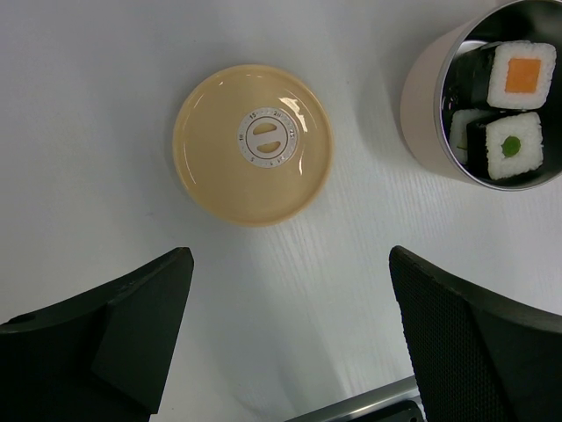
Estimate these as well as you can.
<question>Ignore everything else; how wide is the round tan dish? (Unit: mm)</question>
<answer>116 millimeters</answer>
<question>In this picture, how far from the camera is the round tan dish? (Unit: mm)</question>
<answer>250 millimeters</answer>
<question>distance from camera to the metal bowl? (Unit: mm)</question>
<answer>226 millimeters</answer>
